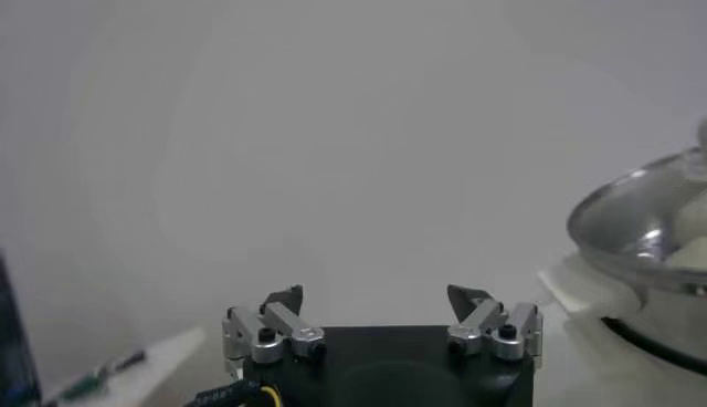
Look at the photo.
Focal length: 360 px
Input: How far away from the viewer does the point at (570, 175) sit? Use a full sentence.
Output: Seen from the camera, the point at (570, 175) lies at a depth of 58.9 cm.
Input: What distance separates the point at (43, 51) from the camera? Use a full sentence.
Output: The point at (43, 51) lies at roughly 65.6 cm from the camera.
Input: What is the distance between the camera and the point at (397, 132)? Use a full sentence.
Output: The camera depth at the point at (397, 132) is 60.8 cm.
Input: What's the distance from my viewpoint to the point at (529, 257)? Use a full sentence.
Output: From where the picture was taken, the point at (529, 257) is about 61.6 cm away.
Input: What's the range from the camera to the point at (109, 150)? Use a full sentence.
Output: The camera sees the point at (109, 150) at a depth of 67.2 cm.
Input: What distance separates the point at (43, 51) from the point at (316, 298)? Use a full sentence.
Output: Measured in 3D, the distance from the point at (43, 51) to the point at (316, 298) is 67.1 cm.
Input: Estimate depth: the point at (316, 298). Use a full sentence.
Output: The depth of the point at (316, 298) is 67.0 cm.
